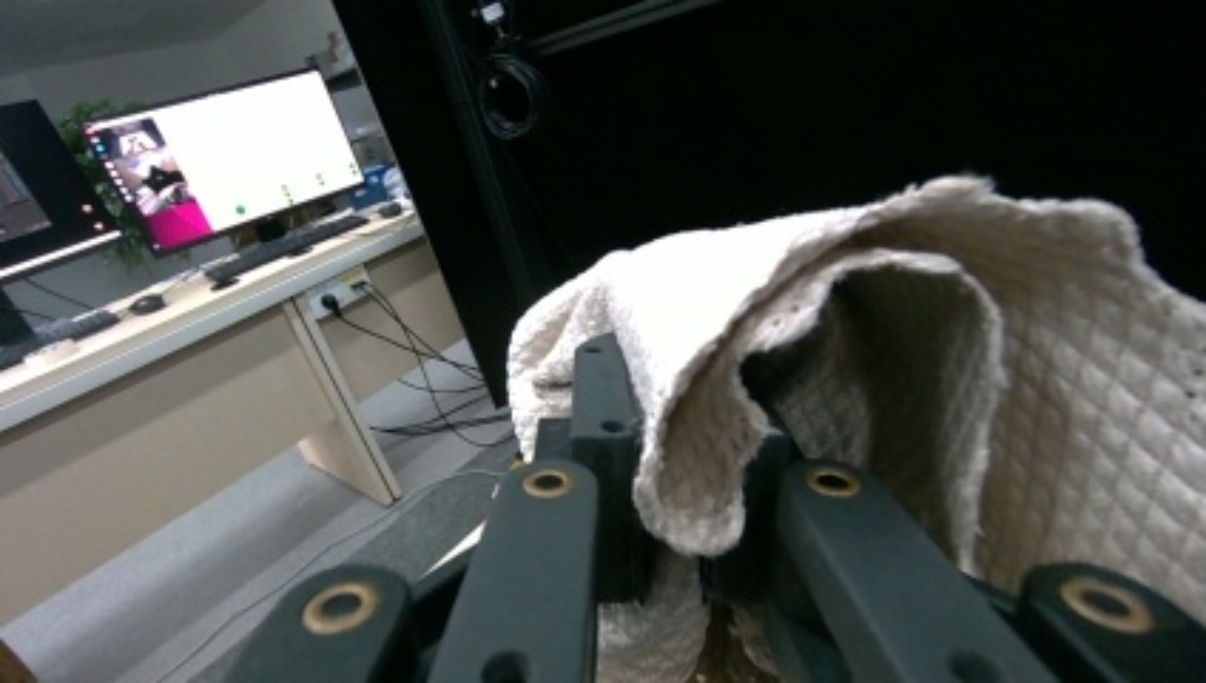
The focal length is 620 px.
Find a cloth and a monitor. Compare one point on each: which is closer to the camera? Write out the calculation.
Cloth: pixel (1011, 408), depth ≈ 8.6 cm
Monitor: pixel (223, 157), depth ≈ 168.7 cm
Compare the depths: 8.6 < 168.7
Closer to the camera: cloth
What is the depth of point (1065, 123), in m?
0.81
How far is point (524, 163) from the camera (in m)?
1.44
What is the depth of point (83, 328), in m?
1.39
